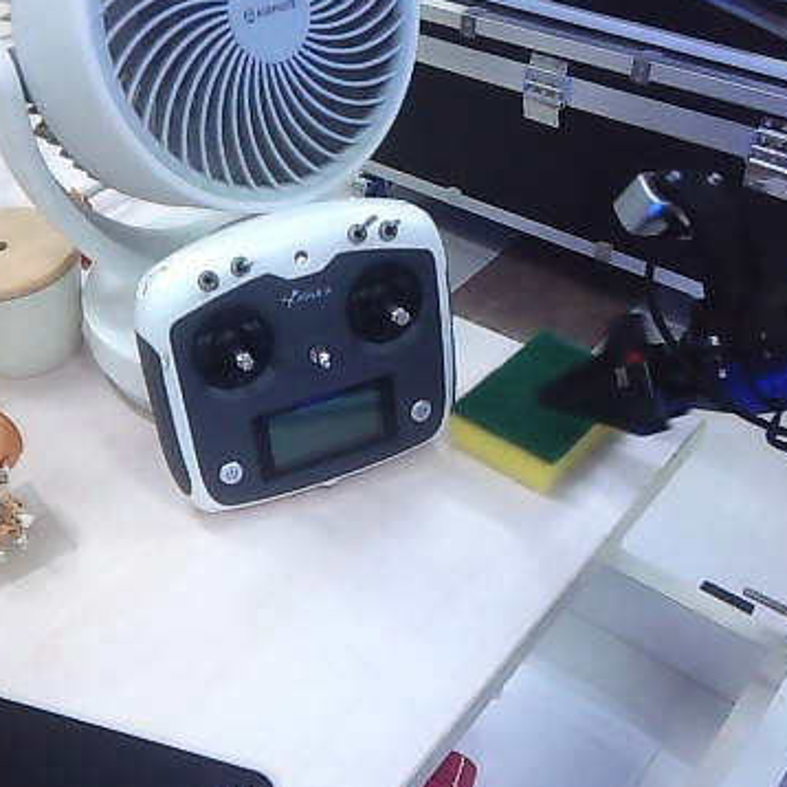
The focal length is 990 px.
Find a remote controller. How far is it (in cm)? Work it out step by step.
Location: (302, 357)
Opposite edges: (148, 387), (449, 315)
Size in the image = sqrt((449 - 148)^2 + (387 - 315)^2) = 309 px
Physical size ≈ 17.2 cm
Depth = focal length * physical size / size in the image = 990 * 17.2 / 309 = 55.1 cm
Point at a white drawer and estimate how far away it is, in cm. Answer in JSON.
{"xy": [664, 752], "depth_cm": 61.8}
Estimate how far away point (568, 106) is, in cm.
178.3
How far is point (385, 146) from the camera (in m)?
2.186
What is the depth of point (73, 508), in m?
0.597
